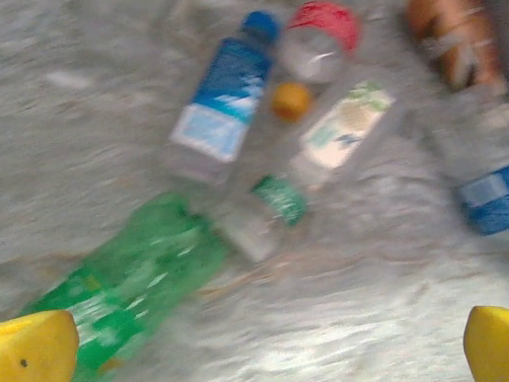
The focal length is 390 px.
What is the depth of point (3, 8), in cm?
30.4
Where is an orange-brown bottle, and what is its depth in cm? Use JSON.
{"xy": [451, 28], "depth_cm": 35.5}
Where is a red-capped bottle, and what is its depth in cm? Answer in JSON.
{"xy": [322, 32], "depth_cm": 29.8}
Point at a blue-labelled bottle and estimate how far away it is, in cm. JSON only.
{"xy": [219, 107], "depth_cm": 25.7}
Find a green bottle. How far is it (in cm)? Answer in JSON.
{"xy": [129, 282], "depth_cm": 20.4}
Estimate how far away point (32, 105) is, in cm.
28.3
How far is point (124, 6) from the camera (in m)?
0.332
